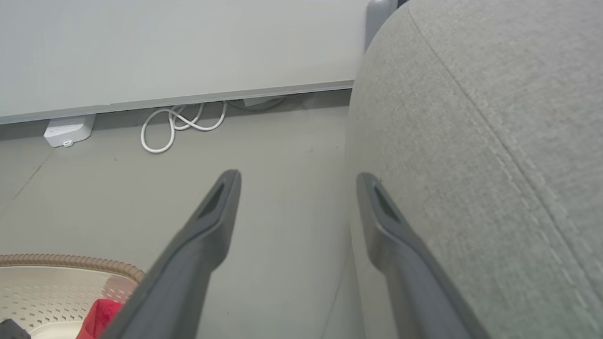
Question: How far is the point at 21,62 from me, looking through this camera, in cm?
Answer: Around 56.4 cm

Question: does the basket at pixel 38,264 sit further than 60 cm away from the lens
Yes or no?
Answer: No

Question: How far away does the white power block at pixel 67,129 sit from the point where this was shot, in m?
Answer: Around 0.680 m

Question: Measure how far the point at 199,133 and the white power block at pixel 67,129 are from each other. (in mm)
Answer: Around 317 mm

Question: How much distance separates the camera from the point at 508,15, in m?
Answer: Around 0.170 m

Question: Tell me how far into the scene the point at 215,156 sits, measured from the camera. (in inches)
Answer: Around 24.6 in

